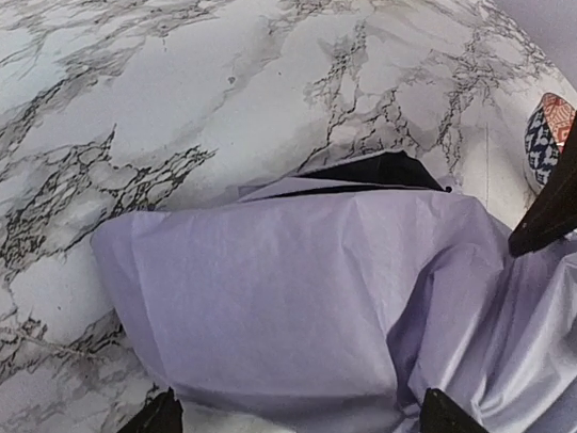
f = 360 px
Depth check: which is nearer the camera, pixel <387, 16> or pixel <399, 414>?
Pixel <399, 414> is closest.
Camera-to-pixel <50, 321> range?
5 inches, roughly.
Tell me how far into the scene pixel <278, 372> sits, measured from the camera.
That's 4 inches.
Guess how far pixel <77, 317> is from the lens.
Close to 5 inches.
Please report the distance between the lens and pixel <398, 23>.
12 inches from the camera.
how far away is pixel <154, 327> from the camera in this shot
The camera is 4 inches from pixel <154, 327>.
